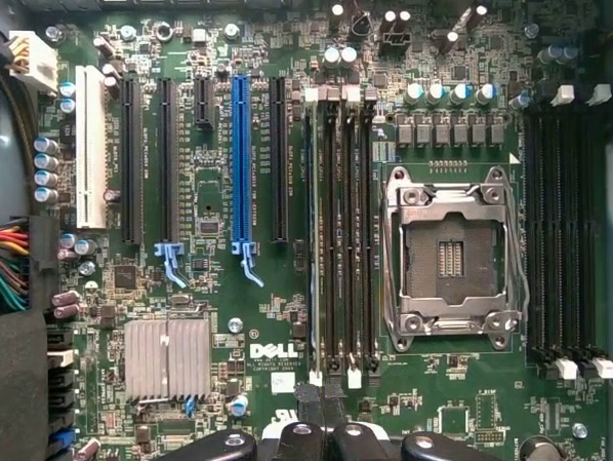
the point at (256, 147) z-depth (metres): 0.231
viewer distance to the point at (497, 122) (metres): 0.235
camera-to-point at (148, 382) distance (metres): 0.215
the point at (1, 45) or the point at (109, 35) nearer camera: point at (1, 45)
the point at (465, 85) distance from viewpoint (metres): 0.227
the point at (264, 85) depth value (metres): 0.232
